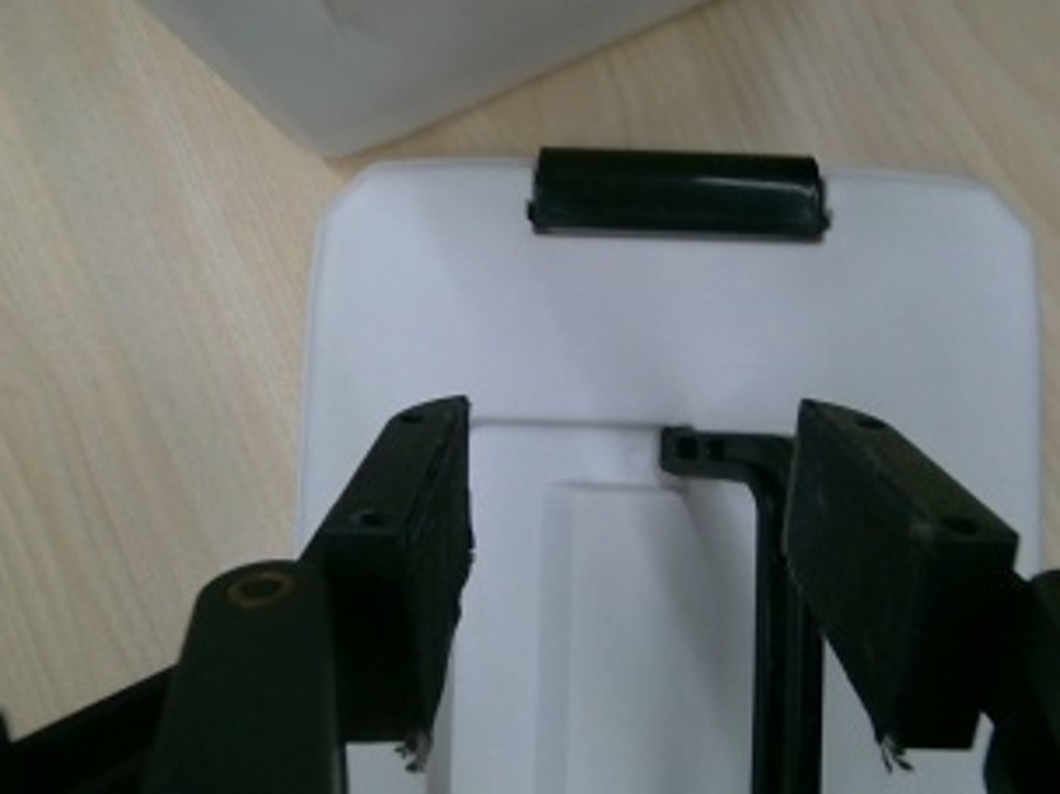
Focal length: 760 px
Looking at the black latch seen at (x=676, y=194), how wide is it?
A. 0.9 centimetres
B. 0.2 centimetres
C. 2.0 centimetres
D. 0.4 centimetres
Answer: C. 2.0 centimetres
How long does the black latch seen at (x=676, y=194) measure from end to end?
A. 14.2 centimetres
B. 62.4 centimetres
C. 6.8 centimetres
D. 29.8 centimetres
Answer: C. 6.8 centimetres
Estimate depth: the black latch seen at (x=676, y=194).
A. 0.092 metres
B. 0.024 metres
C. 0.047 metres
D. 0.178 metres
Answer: D. 0.178 metres
